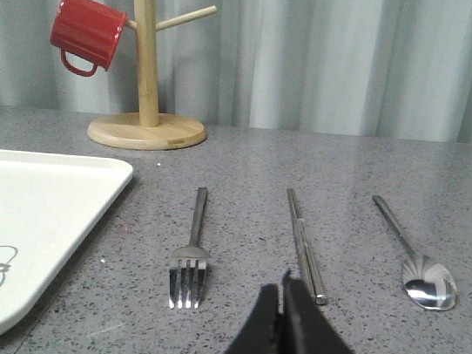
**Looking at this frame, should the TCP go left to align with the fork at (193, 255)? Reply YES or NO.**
YES

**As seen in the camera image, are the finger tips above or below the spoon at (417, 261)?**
below

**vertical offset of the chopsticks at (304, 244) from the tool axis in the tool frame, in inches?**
down 3.3 inches

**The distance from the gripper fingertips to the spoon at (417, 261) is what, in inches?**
about 9.1 inches

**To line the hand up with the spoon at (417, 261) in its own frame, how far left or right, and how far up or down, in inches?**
right 4.0 inches; down 3.5 inches

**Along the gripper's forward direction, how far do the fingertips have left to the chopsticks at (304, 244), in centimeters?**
about 20.9 centimeters

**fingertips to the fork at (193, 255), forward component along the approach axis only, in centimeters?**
about 16.2 centimeters

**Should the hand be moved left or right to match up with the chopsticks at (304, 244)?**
right

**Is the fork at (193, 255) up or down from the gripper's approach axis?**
down

